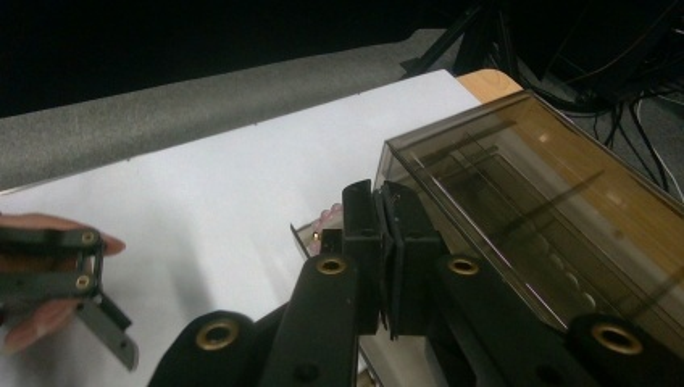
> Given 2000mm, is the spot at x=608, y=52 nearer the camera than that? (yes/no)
Yes
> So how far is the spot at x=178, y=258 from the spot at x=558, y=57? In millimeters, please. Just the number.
1594
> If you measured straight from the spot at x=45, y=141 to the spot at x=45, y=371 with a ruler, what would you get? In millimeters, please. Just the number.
1156
